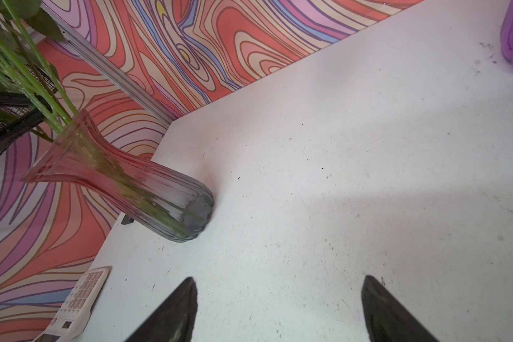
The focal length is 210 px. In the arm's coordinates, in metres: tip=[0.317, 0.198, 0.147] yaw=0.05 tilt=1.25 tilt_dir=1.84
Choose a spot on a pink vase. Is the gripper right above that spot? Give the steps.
Pink vase: pixel (155, 194)
Spot straight below the gripper: (357, 321)
Gap right in the picture: about -0.224 m
Gap up in the picture: about 0.149 m
Picture right, in the arm's axes = (cos(yaw), sin(yaw)) = (cos(0.05), sin(0.05)) = (0.999, 0.050)
Picture up, in the arm's axes = (-sin(yaw), cos(yaw)) = (-0.050, 0.999)
Move = gap right * picture right + gap up * picture up = -0.224 * (0.999, 0.050) + 0.149 * (-0.050, 0.999) = (-0.231, 0.138) m
New position = tip + move = (0.317, 0.198) + (-0.231, 0.138) = (0.086, 0.336) m
Length of the move = sqrt((-0.231)^2 + 0.138^2) = 0.269 m
Lined up (within 0.02 m)? 0.269 >= 0.02, so no
